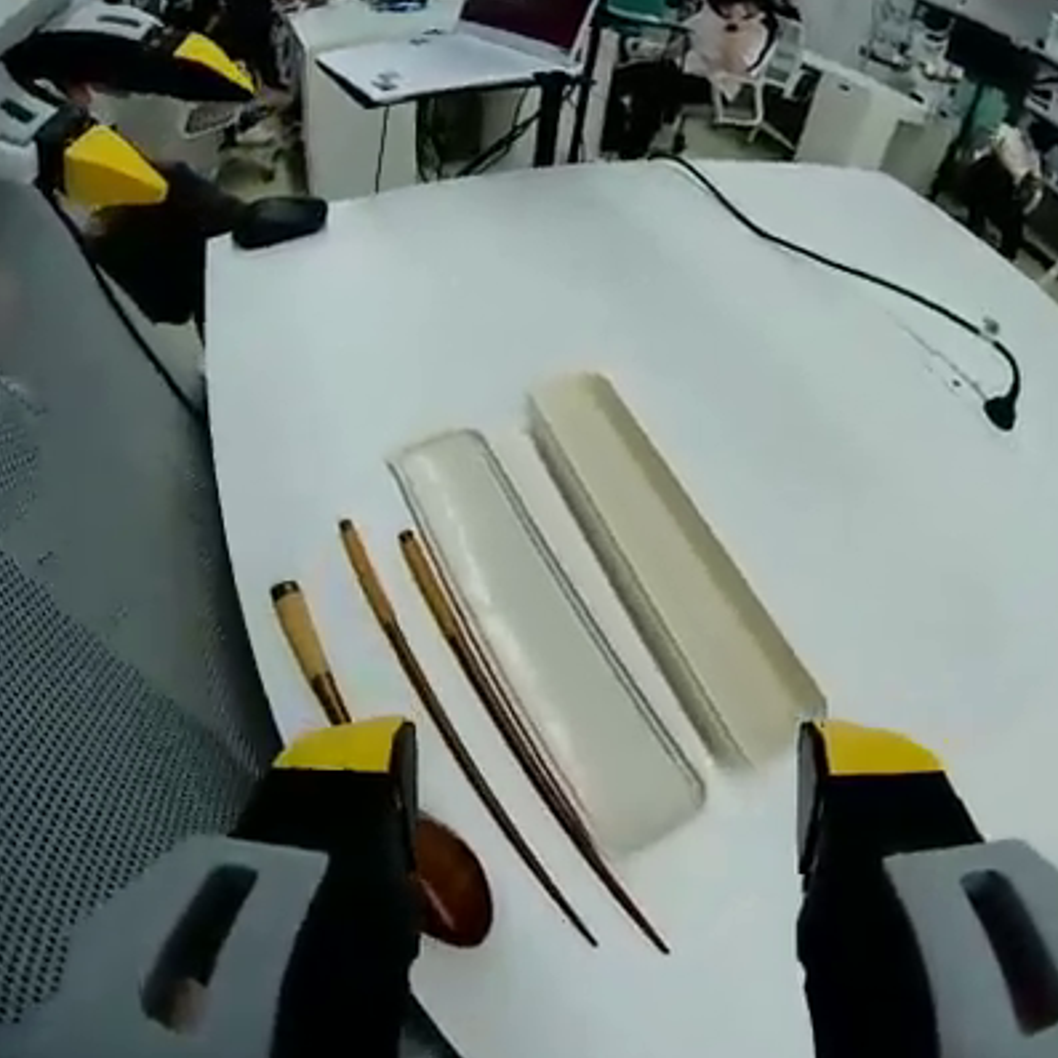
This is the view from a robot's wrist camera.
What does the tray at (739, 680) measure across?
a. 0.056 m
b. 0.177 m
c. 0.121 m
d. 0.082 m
a. 0.056 m
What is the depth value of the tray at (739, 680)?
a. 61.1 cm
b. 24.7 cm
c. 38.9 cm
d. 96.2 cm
b. 24.7 cm
